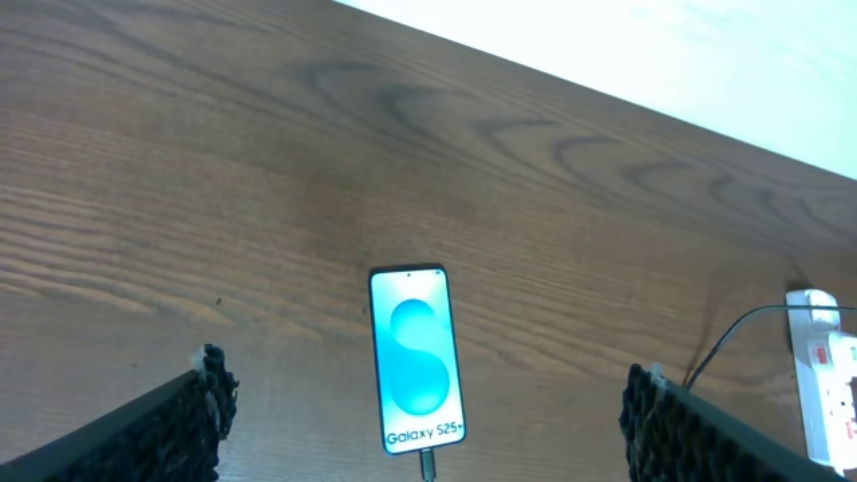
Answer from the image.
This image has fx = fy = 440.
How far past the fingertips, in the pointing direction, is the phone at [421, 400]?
211 millimetres
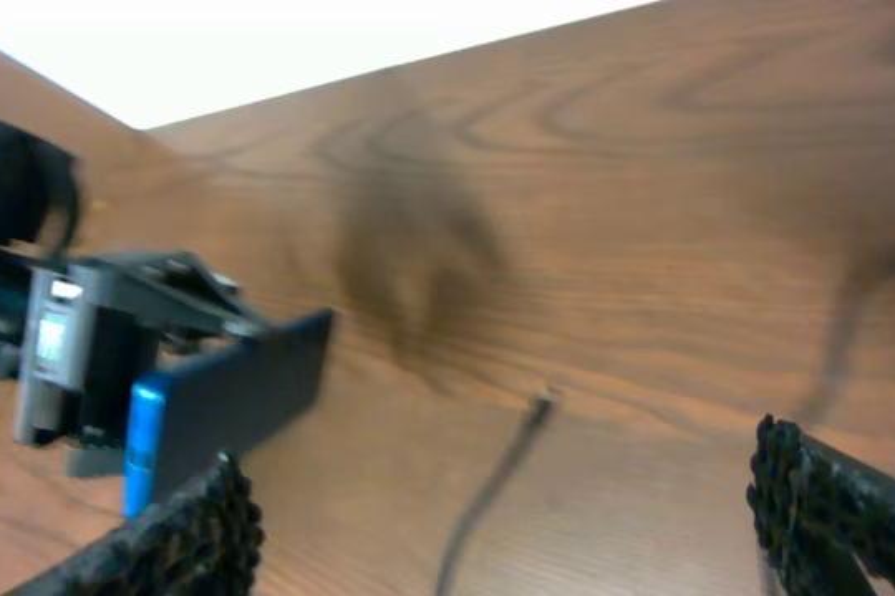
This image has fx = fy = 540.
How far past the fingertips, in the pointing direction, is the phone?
142 millimetres
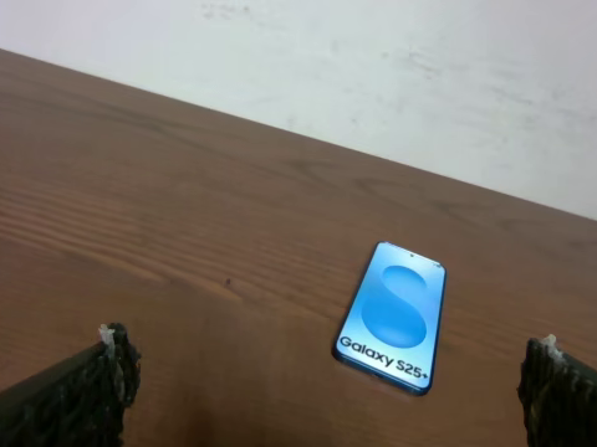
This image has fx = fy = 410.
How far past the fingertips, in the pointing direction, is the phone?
165 millimetres
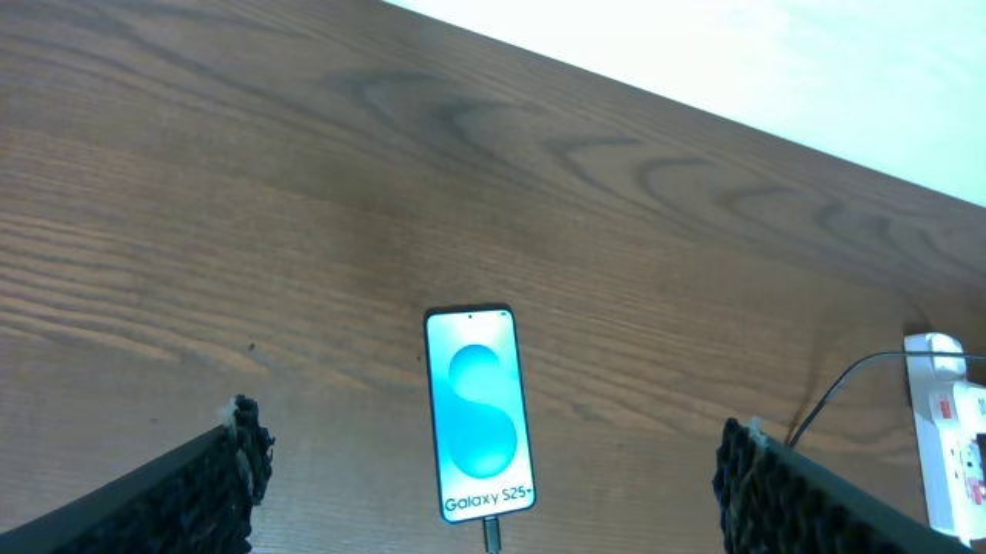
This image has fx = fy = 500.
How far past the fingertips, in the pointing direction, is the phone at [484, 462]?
210 millimetres
